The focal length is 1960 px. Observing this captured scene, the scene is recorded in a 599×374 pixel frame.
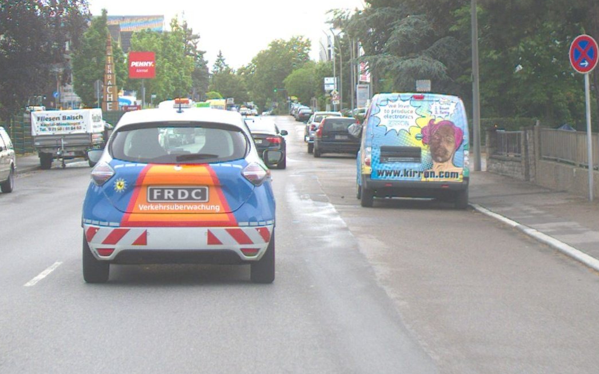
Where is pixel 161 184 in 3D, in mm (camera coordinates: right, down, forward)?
(-1152, -23, 16351)

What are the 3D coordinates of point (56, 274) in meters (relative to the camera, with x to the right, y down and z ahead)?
(-2.24, 0.81, 18.04)

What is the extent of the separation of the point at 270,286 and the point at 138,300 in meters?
1.47

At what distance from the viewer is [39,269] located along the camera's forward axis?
741 inches

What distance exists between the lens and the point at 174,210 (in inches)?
643

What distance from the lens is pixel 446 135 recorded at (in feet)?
102

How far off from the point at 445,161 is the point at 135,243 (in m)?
15.3

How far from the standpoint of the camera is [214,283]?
16.7 meters

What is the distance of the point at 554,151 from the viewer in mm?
38699

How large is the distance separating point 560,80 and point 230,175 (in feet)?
170

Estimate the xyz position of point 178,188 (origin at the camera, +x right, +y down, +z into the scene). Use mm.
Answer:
(-1014, 10, 16315)

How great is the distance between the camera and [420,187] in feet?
107

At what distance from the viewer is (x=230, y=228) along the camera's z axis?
1627 centimetres

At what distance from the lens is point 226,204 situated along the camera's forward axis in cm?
1640

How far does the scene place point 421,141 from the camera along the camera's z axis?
31.1 metres
